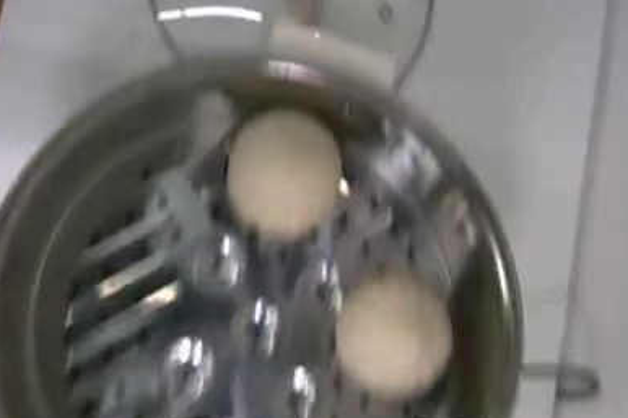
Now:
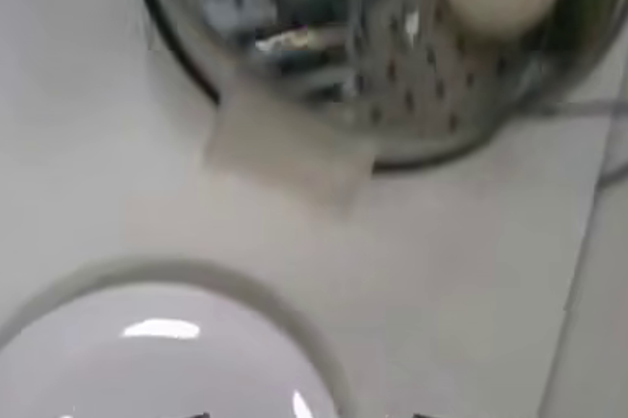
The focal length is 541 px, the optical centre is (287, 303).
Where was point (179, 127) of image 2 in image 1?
out of view
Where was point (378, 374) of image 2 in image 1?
out of view
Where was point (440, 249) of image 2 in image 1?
out of view
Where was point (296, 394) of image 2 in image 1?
out of view
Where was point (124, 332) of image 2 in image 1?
out of view
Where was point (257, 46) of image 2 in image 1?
out of view
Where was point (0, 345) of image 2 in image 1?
out of view
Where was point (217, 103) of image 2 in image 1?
out of view
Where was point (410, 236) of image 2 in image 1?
out of view
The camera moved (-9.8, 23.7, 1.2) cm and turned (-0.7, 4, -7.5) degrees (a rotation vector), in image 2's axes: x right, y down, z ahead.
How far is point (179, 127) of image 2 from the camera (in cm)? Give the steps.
Same point in image 1: out of view, so can't triangulate
Depth by eye ≈ 45.7 cm
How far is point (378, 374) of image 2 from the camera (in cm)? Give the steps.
Same point in image 1: out of view, so can't triangulate
Depth by eye ≈ 48.7 cm
